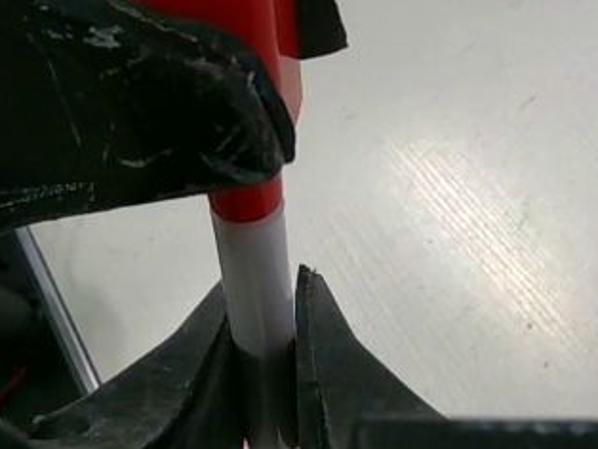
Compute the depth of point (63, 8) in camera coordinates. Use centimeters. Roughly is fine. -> 6
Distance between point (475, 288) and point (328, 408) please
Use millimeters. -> 445
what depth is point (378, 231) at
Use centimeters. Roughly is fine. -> 54
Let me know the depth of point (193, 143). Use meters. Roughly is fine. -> 0.07
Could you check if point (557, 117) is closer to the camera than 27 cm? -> no
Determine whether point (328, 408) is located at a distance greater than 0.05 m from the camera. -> yes
